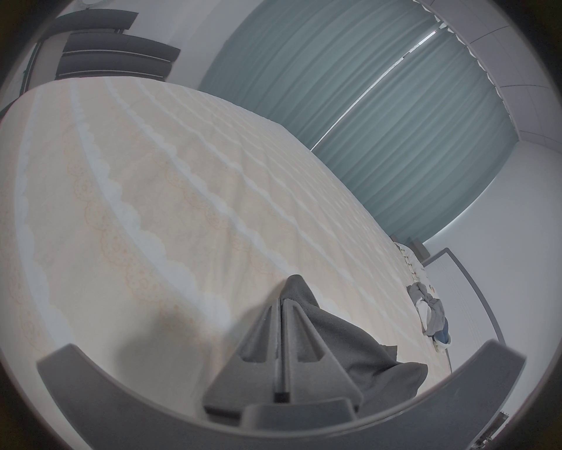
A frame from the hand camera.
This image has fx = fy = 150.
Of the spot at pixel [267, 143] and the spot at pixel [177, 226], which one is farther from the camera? Looks like the spot at pixel [267, 143].
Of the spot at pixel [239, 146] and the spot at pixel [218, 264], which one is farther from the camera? Looks like the spot at pixel [239, 146].
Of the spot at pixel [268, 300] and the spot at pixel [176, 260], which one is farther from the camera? Looks like the spot at pixel [268, 300].
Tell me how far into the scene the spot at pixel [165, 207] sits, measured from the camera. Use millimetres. Roughly 100 millimetres from the viewpoint.
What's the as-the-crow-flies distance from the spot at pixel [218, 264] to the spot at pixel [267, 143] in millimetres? Roughly 408 millimetres.
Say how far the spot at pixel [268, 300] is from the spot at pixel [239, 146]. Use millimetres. 270 millimetres or so.
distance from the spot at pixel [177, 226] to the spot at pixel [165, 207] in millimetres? Best guess: 20 millimetres.
